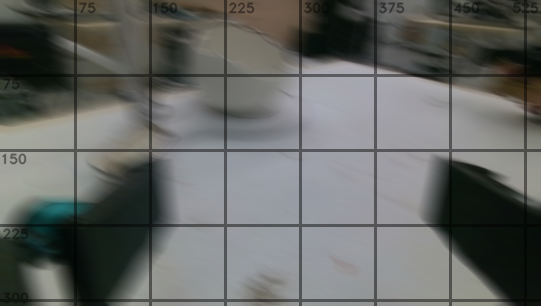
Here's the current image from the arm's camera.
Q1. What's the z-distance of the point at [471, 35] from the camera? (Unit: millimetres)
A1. 1706 millimeters

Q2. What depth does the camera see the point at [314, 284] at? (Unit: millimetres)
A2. 168 millimeters

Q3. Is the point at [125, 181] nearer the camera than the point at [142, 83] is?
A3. yes

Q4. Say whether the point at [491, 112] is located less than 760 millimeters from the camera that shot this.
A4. yes

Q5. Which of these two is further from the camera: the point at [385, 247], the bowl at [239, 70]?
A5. the bowl at [239, 70]

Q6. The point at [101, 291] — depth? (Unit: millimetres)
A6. 55 millimeters

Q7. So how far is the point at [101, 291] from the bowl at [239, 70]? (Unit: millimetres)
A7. 267 millimeters

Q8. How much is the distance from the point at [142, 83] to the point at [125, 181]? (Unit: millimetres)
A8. 220 millimeters

